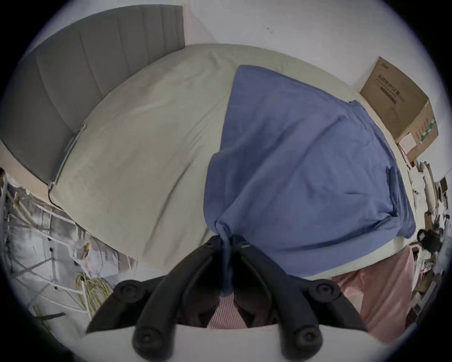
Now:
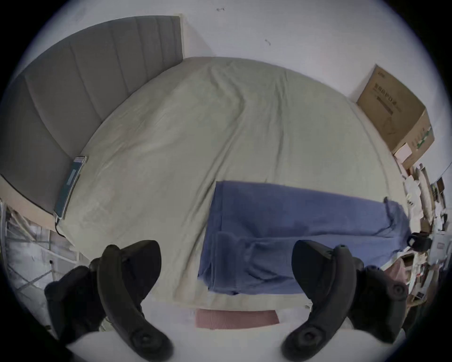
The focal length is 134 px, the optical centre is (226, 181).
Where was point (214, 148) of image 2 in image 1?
[207, 105]
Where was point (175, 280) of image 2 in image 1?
[148, 230]
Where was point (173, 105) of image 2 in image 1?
[171, 78]
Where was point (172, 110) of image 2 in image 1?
[170, 81]
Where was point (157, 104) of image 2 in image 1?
[157, 78]
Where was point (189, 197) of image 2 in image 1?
[176, 143]
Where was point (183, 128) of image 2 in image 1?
[179, 92]
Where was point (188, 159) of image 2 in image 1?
[180, 114]
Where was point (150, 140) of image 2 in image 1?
[146, 103]
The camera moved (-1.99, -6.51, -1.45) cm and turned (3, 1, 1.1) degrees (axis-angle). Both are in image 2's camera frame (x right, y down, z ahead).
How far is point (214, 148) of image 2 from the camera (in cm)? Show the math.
Match in image 1: (207, 105)
Lens distortion: too large to triangulate
Estimated depth ≈ 23.5 cm
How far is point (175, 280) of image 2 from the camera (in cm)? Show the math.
Match in image 1: (148, 230)
Lens distortion: too large to triangulate
Estimated depth ≈ 13.3 cm
